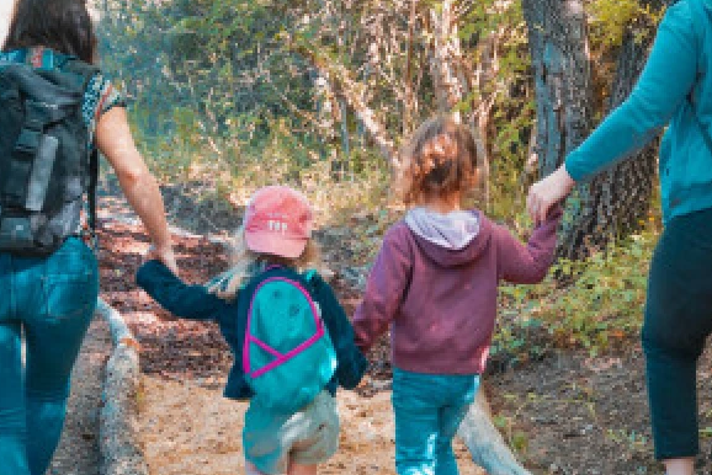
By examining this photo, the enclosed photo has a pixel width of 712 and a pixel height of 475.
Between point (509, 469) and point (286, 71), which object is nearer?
point (509, 469)

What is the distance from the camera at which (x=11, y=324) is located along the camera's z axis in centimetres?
402

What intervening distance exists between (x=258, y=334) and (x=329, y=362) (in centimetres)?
26

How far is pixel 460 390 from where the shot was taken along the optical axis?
430 cm

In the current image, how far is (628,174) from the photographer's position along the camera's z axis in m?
7.52

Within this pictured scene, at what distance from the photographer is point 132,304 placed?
8543 mm

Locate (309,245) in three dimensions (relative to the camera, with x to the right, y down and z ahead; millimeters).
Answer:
(-153, 28, 4279)

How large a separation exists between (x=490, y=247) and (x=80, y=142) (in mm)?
1366

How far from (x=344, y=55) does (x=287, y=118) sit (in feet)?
5.72

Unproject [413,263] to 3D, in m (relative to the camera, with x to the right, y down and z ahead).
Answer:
(0.19, 0.09, 4.22)

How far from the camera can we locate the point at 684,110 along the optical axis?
3.94 meters

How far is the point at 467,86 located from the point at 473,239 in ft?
22.8

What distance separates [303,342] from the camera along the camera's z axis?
4.20 meters

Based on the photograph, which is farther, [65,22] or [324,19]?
[324,19]

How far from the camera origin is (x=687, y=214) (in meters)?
3.88

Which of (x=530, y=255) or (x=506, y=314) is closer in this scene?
(x=530, y=255)

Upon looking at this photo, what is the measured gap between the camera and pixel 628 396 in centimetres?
608

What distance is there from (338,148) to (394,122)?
0.85 m

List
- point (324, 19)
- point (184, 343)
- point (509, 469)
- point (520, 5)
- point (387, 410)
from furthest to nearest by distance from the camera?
point (324, 19) → point (520, 5) → point (184, 343) → point (387, 410) → point (509, 469)

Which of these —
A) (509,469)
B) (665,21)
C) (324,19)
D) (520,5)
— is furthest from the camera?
(324,19)

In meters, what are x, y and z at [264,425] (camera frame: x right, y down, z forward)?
(-0.30, 0.62, 4.22)

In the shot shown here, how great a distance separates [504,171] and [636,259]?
11.7ft

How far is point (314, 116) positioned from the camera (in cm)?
1261
